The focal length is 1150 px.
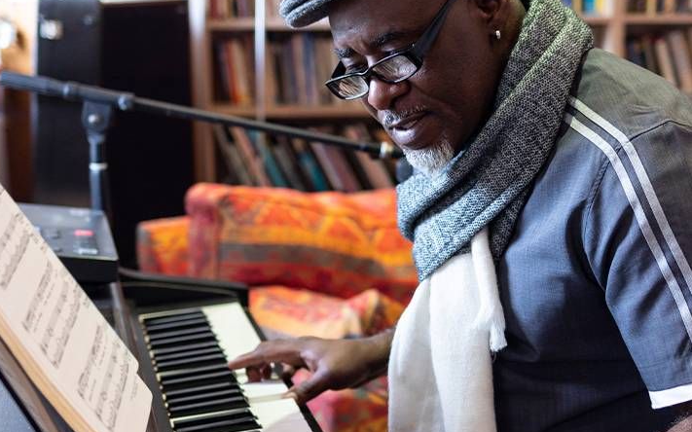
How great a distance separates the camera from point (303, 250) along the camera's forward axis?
283 centimetres

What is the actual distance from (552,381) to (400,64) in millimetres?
391

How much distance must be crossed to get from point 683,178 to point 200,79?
11.7 feet

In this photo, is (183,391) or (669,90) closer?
(669,90)

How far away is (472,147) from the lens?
1.28 meters

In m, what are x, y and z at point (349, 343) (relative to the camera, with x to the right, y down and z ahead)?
(0.01, 0.18, 1.63)

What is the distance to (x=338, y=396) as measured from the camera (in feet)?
7.84

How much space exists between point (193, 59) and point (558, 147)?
11.3 feet

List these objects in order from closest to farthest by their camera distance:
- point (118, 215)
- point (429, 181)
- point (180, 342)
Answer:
point (429, 181)
point (180, 342)
point (118, 215)

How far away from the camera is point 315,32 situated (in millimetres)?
4578

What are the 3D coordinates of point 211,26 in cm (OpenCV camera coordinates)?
(-52, -73, 447)

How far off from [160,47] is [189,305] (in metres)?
2.30

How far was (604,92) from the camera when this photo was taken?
4.02 feet

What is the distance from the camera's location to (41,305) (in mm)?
1090

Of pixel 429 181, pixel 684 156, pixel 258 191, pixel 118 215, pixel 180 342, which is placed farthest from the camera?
pixel 118 215

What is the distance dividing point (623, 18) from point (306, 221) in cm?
222

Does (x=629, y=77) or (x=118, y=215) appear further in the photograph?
(x=118, y=215)

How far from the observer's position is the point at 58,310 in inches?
44.8

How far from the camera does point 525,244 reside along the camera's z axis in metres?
1.24

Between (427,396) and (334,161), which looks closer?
(427,396)

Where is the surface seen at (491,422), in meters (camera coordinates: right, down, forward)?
(0.17, 0.24, 1.30)

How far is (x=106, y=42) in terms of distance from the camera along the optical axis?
12.4 feet

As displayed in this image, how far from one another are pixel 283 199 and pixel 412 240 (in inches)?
56.1
